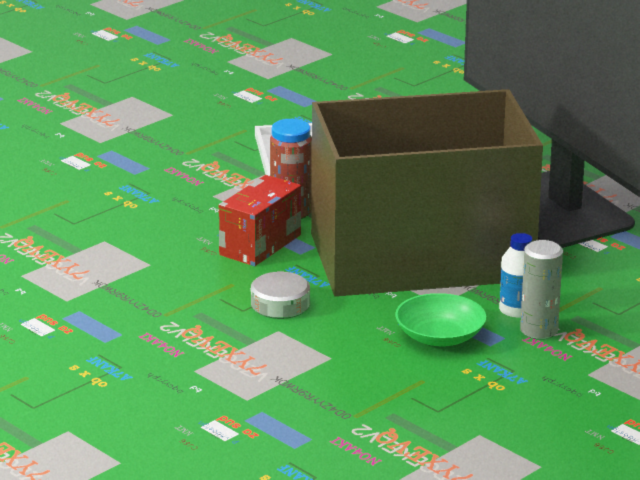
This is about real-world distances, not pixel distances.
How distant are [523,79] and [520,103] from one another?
43mm

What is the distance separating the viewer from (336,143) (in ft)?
11.392

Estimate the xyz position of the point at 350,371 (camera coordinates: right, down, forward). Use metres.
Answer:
(0.042, 0.180, 3.180)

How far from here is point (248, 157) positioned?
12.407 ft

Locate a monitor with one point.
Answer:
(567, 98)

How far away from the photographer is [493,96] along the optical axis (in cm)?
348.1

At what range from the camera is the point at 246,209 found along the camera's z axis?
3.424 meters

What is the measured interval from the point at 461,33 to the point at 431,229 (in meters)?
0.986

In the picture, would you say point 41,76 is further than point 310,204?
Yes

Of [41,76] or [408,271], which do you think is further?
[41,76]

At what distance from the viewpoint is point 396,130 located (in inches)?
136.99

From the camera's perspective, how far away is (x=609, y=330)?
328.6cm

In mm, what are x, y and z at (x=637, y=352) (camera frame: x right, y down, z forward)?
(441, 156, 3231)

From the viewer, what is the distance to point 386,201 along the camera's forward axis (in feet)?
10.863

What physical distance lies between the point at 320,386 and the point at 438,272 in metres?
0.328

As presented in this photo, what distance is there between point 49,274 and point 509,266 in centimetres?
68.0

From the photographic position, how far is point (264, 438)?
9.933 ft

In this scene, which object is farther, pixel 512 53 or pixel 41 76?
pixel 41 76
